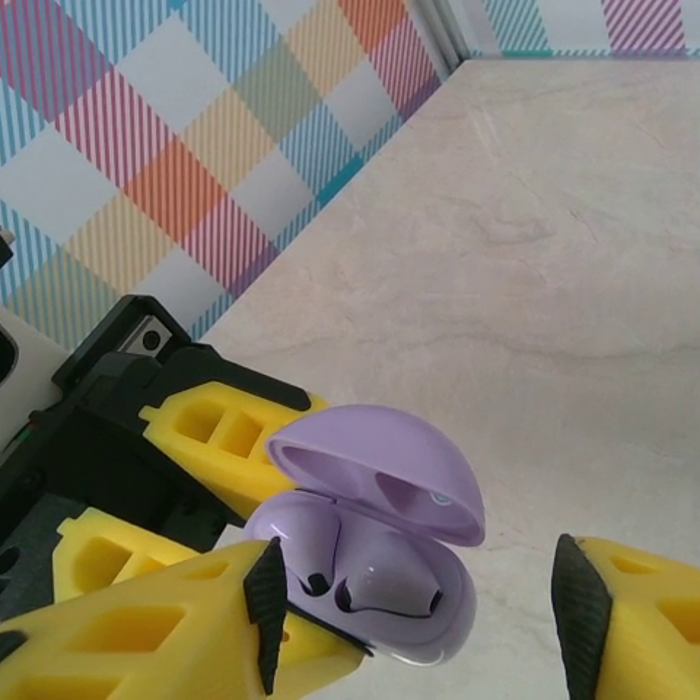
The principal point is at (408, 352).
Taking the camera as the origin, where is the lilac lid? Express it as x, y, z in m along x right, y down, z forward. -> (-0.005, 0.019, 0.103)
In the camera's frame, with x right, y down, z forward, what is the (x, y, z) position of the lilac earbud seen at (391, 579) in m? -> (-0.003, 0.041, 0.102)
